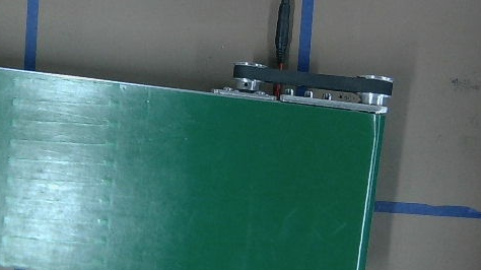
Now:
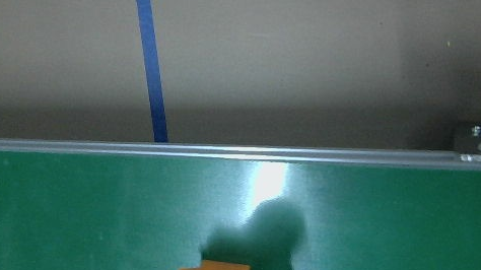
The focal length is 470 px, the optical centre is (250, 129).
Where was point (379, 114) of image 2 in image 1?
[180, 81]
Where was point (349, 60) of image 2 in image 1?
[167, 46]
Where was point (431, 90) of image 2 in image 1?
[210, 71]
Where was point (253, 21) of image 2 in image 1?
[110, 12]
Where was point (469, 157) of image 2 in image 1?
[217, 91]
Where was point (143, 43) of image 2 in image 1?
[28, 12]
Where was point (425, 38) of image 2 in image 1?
[210, 41]
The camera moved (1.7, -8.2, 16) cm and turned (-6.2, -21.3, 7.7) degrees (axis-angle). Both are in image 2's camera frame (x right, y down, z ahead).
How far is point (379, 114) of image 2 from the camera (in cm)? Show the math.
Same point in image 1: (180, 81)
Lens distortion: small
Corrected for the turn = (180, 81) rotated by (6.2, 21.3, -7.7) degrees = (347, 26)
Parallax in y = 26 − 114 = -88 px
Pixels from centre = 26 − 129 = -103 px
Depth = (focal length × move down − pixels from centre × move ahead) ÷ parallax = (470 × (-8.2) − (-103) × 16) ÷ (-88) = (-3854 − (-1648)) ÷ (-88) = -2206 ÷ (-88) = 25.1 cm
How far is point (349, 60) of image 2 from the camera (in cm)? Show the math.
Same point in image 1: (167, 46)
Lens distortion: small
Corrected for the turn = (167, 46) rotated by (6.2, 21.3, -7.7) degrees = (329, -8)
Parallax in y = -8 − 60 = -68 px
Pixels from centre = -8 − 129 = -137 px
Depth = (focal length × move down − pixels from centre × move ahead) ÷ parallax = (470 × (-8.2) − (-137) × 16) ÷ (-68) = (-3854 − (-2192)) ÷ (-68) = -1662 ÷ (-68) = 24.4 cm
